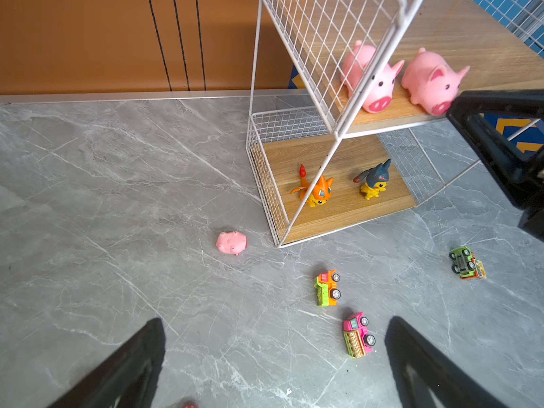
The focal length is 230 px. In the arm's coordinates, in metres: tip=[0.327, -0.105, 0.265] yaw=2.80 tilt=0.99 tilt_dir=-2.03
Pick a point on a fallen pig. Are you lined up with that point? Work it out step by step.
Fallen pig: at (231, 243)
Spot straight below the gripper: (241, 338)
Offset right in the picture: about -0.024 m
Offset up in the picture: about 0.113 m
Picture right, in the arm's axes = (cos(yaw), sin(yaw)) = (cos(2.80), sin(2.80)) = (-0.942, 0.335)
Picture up, in the arm's axes = (-sin(yaw), cos(yaw)) = (-0.335, -0.942)
Move = offset right * picture right + offset up * picture up = -0.024 * (-0.942, 0.335) + 0.113 * (-0.335, -0.942) = (-0.015, -0.114) m
Goal = tip + move = (0.327, -0.105) + (-0.015, -0.114) = (0.312, -0.219) m
Distance to move = sqrt((-0.015)^2 + (-0.114)^2) = 0.115 m
Lined up (within 0.02 m)? 0.115 >= 0.02, so no
